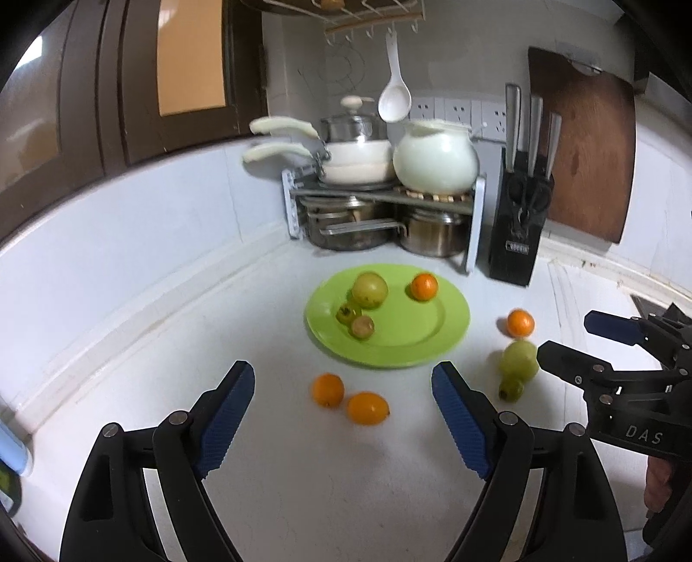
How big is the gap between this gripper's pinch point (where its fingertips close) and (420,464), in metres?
0.14

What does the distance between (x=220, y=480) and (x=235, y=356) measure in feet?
0.54

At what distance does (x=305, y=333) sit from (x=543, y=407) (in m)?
0.31

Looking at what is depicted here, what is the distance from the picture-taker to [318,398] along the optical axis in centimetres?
23.6

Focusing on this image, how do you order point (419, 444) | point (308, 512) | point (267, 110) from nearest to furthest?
point (308, 512)
point (419, 444)
point (267, 110)

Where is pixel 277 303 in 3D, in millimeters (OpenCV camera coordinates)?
(-102, 15, 406)

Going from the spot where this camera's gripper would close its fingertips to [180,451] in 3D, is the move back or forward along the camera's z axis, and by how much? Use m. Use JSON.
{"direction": "back", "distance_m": 0.076}

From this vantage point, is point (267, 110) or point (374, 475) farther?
point (267, 110)

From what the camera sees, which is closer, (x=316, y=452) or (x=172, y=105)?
(x=316, y=452)

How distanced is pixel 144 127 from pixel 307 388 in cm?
50.1

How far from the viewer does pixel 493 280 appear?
420mm

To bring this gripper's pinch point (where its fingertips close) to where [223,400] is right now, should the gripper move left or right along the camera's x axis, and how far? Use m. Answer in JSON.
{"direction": "left", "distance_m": 0.041}

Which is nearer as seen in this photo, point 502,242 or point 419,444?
point 419,444

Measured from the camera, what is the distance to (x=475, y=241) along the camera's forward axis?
1.267 feet

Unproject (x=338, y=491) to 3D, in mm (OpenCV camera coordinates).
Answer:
(-3, 162, 174)

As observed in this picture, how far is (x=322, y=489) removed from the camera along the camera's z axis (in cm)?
17.6

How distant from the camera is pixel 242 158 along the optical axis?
0.44 m

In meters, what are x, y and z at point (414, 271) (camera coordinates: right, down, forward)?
(0.117, -0.036, 0.423)

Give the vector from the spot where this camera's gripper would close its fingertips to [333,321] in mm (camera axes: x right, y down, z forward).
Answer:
(-12, 2, 210)

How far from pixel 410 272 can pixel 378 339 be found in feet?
0.51

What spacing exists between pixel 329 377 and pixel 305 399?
0.04 metres

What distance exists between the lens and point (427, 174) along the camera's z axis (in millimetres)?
376

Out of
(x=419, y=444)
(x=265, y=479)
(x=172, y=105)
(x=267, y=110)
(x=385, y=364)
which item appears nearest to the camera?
(x=265, y=479)

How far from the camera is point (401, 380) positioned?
27.1 cm

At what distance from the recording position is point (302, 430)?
0.23 metres

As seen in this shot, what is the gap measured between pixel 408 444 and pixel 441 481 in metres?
0.05

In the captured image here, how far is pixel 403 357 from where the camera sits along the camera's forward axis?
27.8 cm
